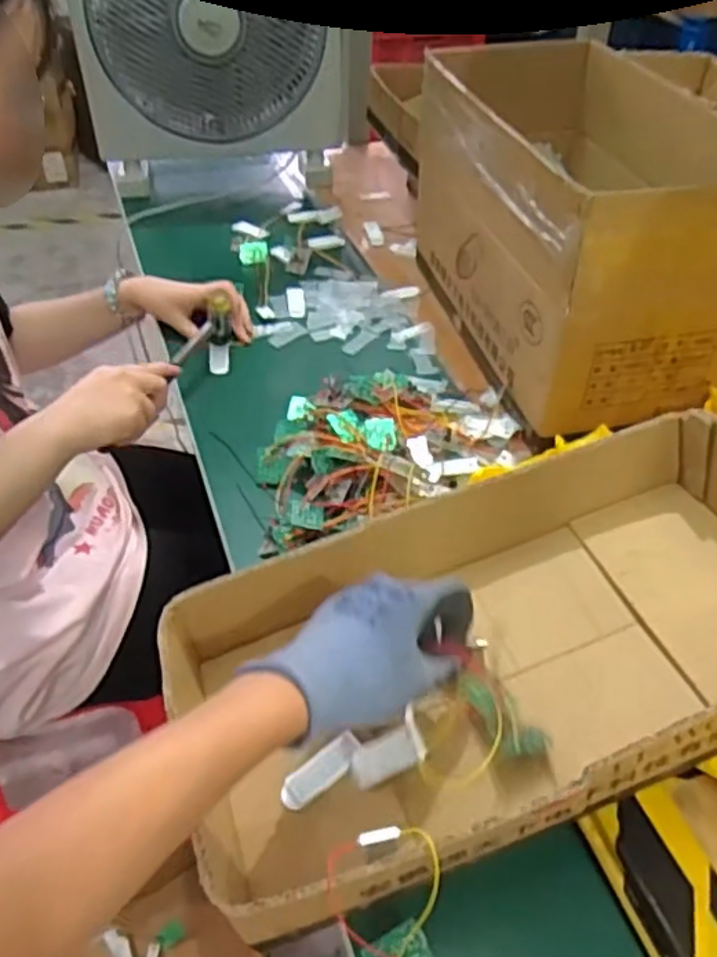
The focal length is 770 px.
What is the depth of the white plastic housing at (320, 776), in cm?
48.9
